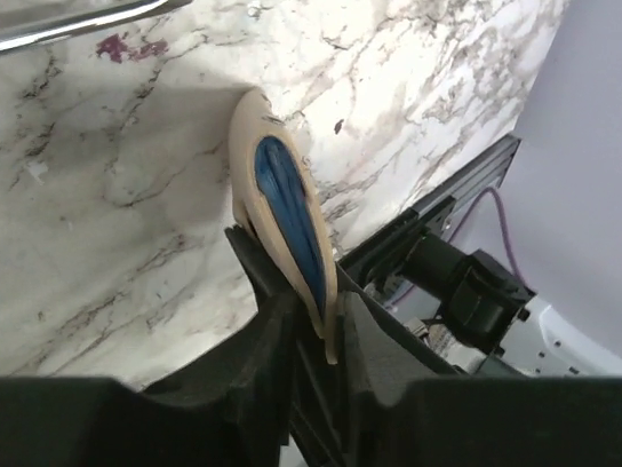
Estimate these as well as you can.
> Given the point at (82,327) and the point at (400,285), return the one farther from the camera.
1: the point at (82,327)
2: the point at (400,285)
2
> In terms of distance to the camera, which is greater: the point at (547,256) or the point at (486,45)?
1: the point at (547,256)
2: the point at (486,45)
1
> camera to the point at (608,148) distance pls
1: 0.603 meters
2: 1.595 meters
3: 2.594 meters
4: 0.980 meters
1
